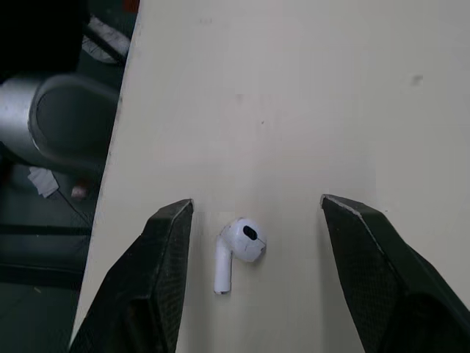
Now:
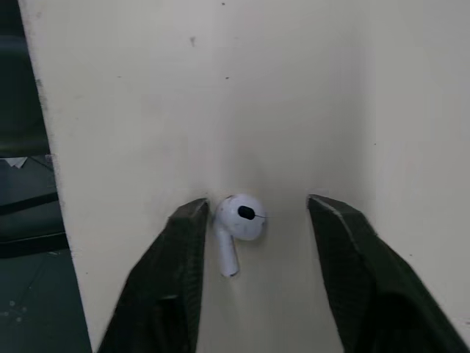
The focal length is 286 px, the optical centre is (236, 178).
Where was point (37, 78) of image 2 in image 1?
[121, 99]
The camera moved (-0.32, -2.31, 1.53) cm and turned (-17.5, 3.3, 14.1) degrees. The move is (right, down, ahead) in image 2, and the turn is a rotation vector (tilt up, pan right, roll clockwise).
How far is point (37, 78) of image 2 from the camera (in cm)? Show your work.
Match in image 1: (121, 99)
Lens distortion: too large to triangulate
Estimated depth ≈ 9.2 cm
